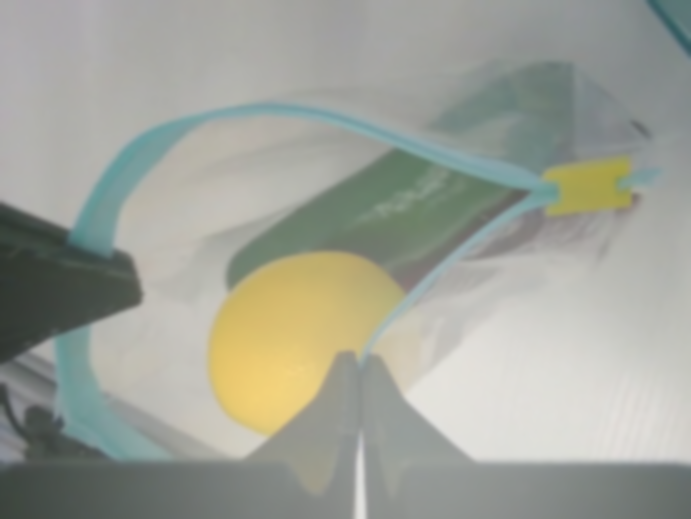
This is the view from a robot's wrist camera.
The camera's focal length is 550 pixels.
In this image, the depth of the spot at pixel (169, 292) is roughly 16.4 in.
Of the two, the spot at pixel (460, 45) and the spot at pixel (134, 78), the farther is the spot at pixel (134, 78).
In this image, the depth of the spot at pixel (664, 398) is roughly 10.6 in.
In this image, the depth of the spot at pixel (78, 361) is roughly 7.5 in.
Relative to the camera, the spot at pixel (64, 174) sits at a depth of 19.4 in.
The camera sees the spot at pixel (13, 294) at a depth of 6.0 in.
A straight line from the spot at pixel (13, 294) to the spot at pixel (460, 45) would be 9.9 in long.
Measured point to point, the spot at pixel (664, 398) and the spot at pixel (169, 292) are 13.1 in apart.
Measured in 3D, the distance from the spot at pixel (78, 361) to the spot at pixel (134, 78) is 12.1 in.
